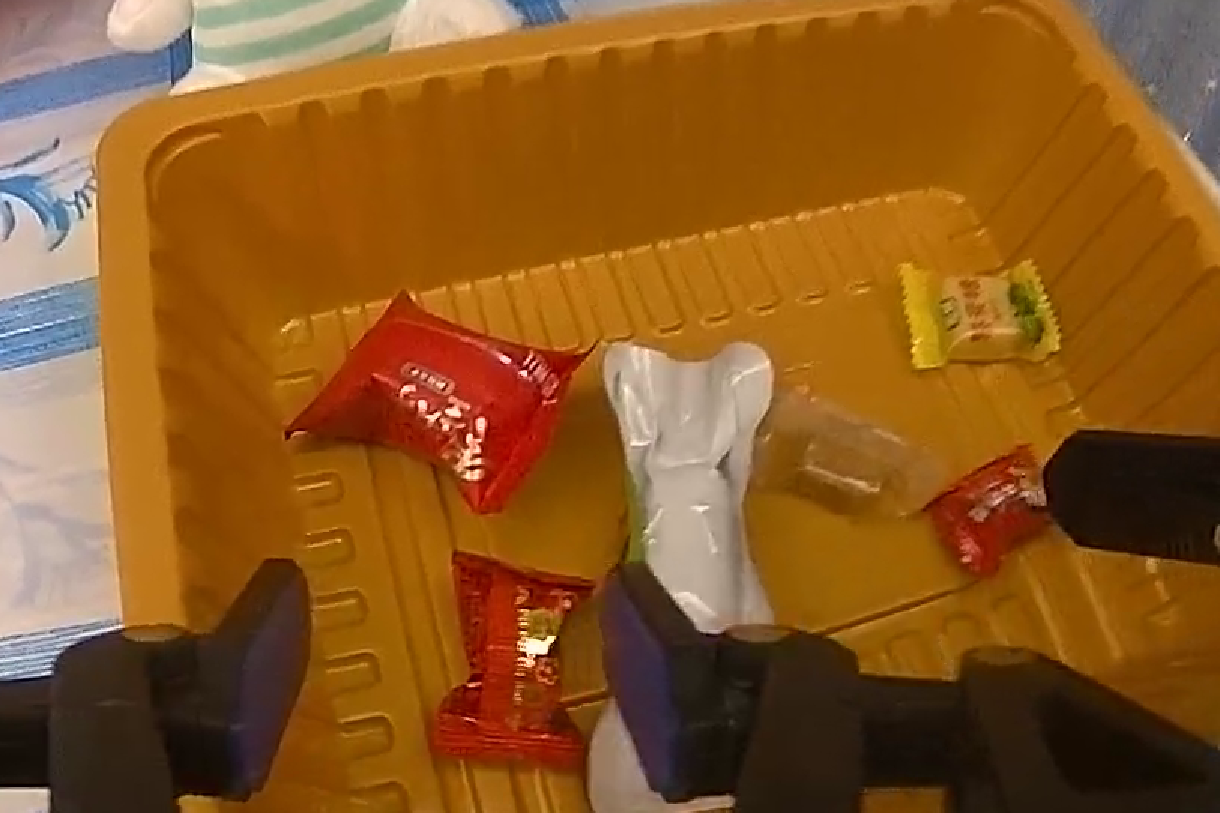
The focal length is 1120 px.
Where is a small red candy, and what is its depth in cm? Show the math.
Location: (510, 655)
Endpoints: (505, 761), (525, 569)
Apparent span = sqrt((525 - 505)**2 + (761 - 569)**2) = 193 px
Real span ~ 4.3 cm
Depth = focal length * real span / apparent span = 1120 * 4.3 / 193 = 25.0 cm
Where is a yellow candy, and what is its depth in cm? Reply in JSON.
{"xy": [975, 314], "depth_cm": 28.8}
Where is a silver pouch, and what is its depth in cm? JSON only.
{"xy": [690, 483], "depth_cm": 25.0}
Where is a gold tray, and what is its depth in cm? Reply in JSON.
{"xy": [803, 66], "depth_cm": 29.2}
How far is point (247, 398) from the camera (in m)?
0.27
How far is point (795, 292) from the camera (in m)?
0.31
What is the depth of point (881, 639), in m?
0.25
